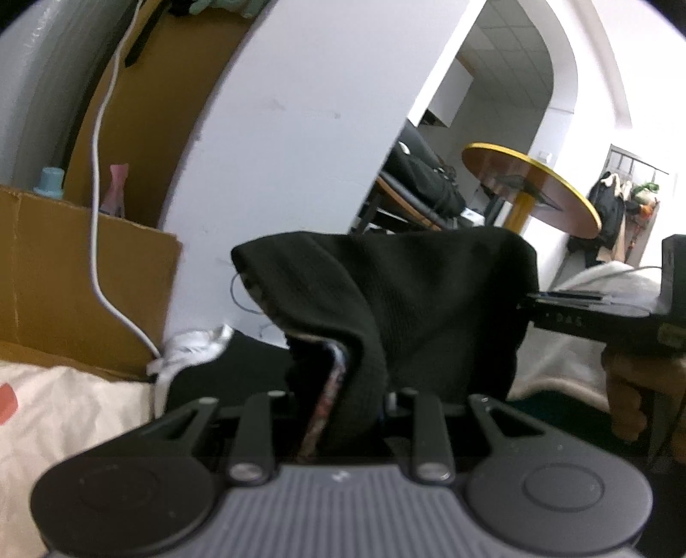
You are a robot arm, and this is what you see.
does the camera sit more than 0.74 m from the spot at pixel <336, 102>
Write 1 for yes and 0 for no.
0
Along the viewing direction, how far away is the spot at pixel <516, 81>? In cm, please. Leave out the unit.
214.3
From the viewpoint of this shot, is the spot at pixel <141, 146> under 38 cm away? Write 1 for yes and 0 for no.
0
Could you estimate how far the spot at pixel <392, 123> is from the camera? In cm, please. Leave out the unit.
37.2
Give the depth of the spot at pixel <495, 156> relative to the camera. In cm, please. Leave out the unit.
78.5
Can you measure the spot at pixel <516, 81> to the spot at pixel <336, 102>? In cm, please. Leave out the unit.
314.9
